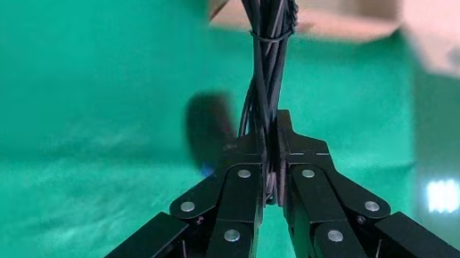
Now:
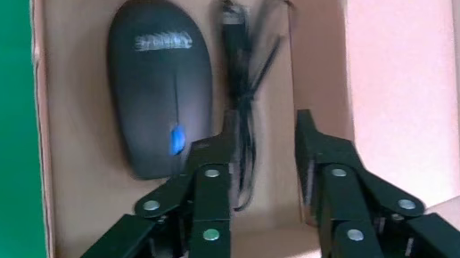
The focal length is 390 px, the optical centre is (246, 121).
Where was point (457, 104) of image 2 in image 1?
out of view
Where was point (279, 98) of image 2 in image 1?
out of view
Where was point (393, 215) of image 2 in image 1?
on the gripper
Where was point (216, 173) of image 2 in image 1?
on the gripper
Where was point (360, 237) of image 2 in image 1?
on the gripper
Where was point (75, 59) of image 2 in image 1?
out of view
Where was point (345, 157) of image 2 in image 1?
on the gripper
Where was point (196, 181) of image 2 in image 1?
on the gripper
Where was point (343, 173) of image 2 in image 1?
on the gripper
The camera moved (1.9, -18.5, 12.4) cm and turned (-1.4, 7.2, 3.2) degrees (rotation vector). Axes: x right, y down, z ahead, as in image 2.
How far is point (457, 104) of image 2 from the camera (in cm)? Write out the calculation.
Match in image 1: out of view, so can't triangulate
Depth by eye ≈ 37.7 cm
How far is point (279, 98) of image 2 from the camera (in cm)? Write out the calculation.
Match in image 1: out of view, so can't triangulate
Depth by eye ≈ 28.3 cm
